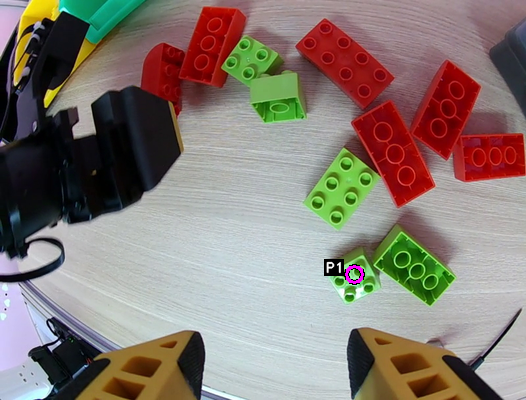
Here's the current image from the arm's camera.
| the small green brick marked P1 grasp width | 3.2 centimetres |
